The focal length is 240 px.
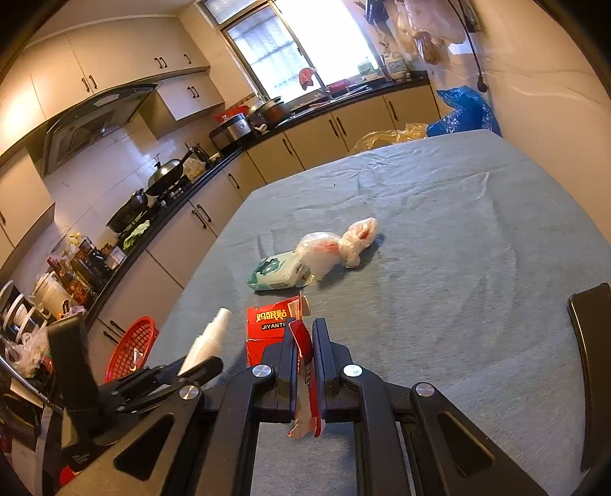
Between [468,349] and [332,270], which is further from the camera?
[332,270]

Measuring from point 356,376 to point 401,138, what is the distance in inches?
36.68

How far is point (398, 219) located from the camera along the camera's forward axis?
0.296m

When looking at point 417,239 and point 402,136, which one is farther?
point 402,136

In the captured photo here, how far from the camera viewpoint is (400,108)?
1151mm

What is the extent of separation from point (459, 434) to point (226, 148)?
198.0 cm

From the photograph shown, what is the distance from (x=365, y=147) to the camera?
943 mm

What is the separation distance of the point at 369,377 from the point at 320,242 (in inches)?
7.63

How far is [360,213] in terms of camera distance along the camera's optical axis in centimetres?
34.6

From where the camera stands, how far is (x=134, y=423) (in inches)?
3.99

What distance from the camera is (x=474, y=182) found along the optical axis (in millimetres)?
271

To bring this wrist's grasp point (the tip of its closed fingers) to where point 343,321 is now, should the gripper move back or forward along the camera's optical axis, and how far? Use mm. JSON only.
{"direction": "forward", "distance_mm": 96}

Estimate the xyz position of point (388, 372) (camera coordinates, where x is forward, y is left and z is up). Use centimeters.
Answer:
(16.6, -7.2, -8.9)

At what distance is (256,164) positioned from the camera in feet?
5.619

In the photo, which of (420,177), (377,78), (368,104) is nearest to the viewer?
(420,177)

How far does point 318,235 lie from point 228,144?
1722mm

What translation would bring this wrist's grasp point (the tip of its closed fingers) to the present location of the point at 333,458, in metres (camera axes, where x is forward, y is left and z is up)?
(0.001, -0.023, -0.111)

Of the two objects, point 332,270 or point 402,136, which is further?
point 402,136

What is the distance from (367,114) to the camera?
124.7cm

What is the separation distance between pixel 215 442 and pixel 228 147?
1.939 meters

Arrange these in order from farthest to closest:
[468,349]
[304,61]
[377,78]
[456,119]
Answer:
[304,61], [377,78], [456,119], [468,349]

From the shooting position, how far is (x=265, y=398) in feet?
0.223

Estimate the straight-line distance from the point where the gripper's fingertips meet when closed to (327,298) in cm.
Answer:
13.2

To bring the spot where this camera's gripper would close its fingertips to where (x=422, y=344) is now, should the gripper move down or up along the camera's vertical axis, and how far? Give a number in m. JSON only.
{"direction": "down", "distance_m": 0.032}

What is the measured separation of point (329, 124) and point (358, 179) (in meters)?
1.213

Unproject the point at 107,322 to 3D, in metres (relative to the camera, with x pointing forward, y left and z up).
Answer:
(0.672, 0.767, -0.237)

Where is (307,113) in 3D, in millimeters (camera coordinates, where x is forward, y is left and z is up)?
(1368, -44, 1023)
